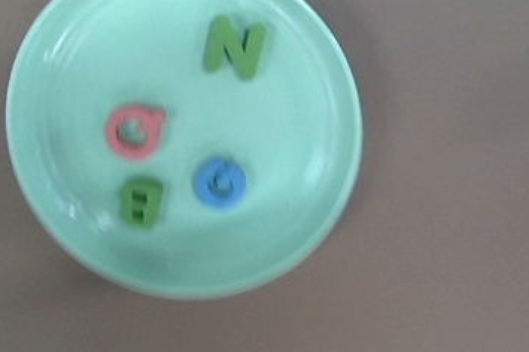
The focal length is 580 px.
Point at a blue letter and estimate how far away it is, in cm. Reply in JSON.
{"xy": [222, 181], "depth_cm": 34.9}
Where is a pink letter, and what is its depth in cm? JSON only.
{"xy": [137, 130], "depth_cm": 34.4}
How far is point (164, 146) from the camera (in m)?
0.349
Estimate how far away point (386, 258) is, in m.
0.384
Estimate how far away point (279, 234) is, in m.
0.363
